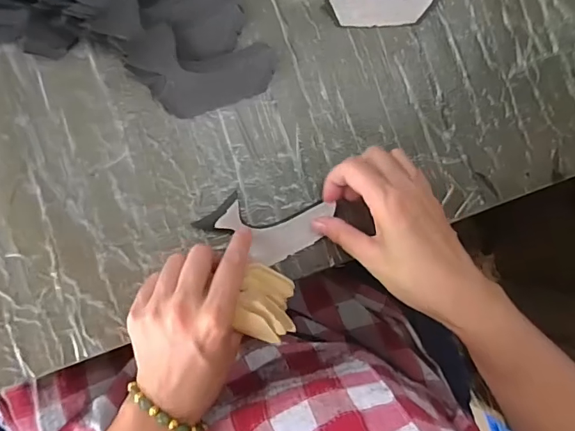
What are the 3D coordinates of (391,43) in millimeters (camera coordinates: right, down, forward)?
(90, -151, 391)

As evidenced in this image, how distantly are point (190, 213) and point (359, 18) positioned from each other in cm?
22.1

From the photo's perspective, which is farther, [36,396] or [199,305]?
[36,396]

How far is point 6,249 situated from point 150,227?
0.111 m

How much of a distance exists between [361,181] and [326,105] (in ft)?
0.300

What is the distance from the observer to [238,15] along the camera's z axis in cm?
36.6

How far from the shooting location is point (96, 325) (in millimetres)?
351

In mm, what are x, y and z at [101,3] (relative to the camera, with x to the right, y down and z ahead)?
(-142, -161, 327)

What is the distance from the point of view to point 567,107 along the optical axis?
0.411 m

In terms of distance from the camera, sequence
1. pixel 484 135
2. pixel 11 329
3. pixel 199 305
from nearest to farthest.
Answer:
1. pixel 199 305
2. pixel 11 329
3. pixel 484 135

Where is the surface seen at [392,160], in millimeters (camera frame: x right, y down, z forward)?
(80, -42, 348)

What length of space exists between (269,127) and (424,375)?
25.9 centimetres

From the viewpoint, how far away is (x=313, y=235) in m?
0.376

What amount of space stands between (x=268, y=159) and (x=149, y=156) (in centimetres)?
9.7

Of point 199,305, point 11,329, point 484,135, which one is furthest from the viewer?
point 484,135

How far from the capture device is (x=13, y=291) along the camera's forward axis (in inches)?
13.43

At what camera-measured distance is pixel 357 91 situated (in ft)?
1.262

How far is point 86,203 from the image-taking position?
351 millimetres

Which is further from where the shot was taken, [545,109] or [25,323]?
[545,109]

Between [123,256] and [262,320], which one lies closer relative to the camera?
[262,320]

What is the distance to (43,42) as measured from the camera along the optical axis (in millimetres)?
339

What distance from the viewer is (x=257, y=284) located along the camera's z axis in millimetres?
322

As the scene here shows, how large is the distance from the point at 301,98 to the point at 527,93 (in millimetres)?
201
